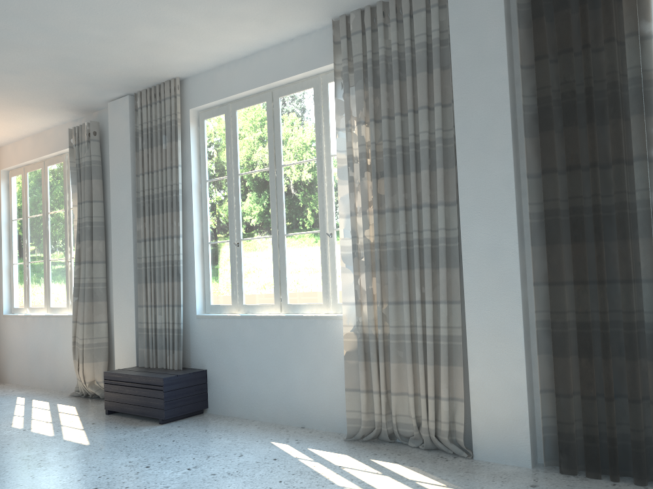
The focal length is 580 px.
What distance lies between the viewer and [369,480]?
3.43 m

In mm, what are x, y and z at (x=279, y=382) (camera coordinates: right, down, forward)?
(-398, 1174, 4892)

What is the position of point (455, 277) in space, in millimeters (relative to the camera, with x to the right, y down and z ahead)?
(871, 225, 3898)

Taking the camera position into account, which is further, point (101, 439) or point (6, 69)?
point (6, 69)

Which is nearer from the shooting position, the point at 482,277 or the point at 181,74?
the point at 482,277

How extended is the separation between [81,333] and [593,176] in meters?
5.25

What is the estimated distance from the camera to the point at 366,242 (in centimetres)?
427

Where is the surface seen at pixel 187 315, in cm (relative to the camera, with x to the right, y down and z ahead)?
(-134, 69, 561)

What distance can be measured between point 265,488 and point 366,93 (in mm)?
2835

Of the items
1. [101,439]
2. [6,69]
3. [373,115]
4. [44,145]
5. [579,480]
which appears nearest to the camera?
[579,480]

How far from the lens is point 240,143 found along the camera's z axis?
5378 mm

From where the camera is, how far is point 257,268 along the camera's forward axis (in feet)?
17.1

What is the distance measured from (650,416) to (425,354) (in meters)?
1.38

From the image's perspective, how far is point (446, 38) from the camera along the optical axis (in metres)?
4.01

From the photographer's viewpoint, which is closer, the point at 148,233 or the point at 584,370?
the point at 584,370

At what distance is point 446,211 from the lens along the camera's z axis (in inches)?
156

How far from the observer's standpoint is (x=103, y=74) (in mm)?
5501

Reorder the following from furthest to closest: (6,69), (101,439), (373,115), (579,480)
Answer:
1. (6,69)
2. (101,439)
3. (373,115)
4. (579,480)

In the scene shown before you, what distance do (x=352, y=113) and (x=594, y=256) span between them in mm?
2035

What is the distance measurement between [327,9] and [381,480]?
10.9ft

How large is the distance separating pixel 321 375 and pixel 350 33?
106 inches

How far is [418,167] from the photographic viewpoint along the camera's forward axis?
4.09 m

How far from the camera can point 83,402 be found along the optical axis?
620cm
